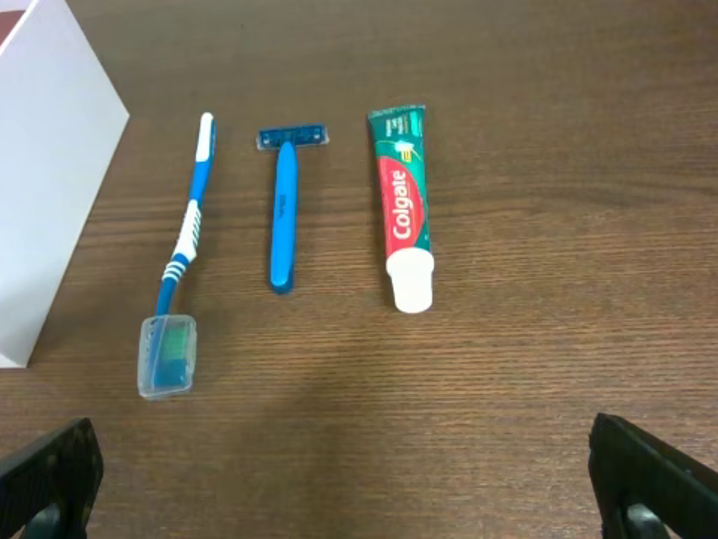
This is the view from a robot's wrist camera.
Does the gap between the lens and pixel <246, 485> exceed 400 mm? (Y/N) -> N.
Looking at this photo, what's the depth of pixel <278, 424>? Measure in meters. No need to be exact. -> 0.20
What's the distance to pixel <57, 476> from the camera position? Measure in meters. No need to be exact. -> 0.08
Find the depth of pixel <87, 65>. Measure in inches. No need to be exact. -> 11
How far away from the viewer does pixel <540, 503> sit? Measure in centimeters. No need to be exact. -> 18
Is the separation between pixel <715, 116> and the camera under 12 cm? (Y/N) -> N.
